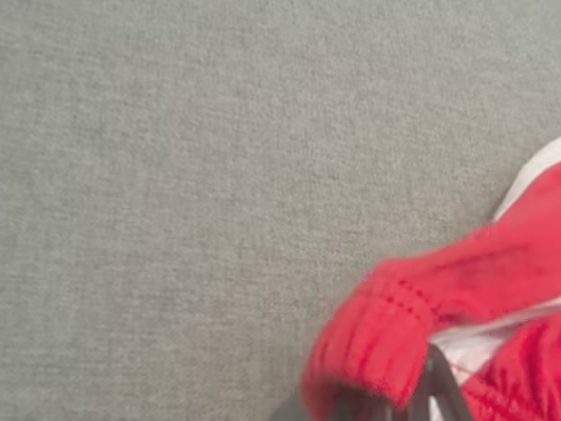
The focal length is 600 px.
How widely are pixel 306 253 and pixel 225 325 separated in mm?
31

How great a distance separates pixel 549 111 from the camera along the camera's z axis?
23.3cm

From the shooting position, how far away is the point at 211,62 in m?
0.197

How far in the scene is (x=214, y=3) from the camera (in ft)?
0.713

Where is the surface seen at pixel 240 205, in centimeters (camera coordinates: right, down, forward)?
(-1.0, -0.1, 16.5)

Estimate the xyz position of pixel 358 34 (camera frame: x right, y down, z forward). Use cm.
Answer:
(2.9, -6.3, 22.8)

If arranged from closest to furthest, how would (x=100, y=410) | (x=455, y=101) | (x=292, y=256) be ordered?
(x=100, y=410) < (x=292, y=256) < (x=455, y=101)

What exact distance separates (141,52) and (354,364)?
132mm

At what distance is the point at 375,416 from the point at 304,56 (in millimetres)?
151

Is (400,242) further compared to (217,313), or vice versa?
(400,242)

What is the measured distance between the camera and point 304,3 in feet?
0.761

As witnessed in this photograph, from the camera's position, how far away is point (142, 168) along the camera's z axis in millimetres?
164

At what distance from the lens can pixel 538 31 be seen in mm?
277

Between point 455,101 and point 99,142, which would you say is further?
point 455,101

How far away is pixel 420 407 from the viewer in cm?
8.3

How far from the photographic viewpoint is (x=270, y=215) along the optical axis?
0.165 m

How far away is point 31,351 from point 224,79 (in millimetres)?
98

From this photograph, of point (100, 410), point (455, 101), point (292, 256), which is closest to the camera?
point (100, 410)

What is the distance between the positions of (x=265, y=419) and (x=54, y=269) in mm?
56

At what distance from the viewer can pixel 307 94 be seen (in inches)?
7.83

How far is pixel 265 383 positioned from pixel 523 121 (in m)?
0.150

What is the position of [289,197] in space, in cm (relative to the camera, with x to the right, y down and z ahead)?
(0.3, -0.3, 17.0)

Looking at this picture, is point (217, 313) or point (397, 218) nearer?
point (217, 313)
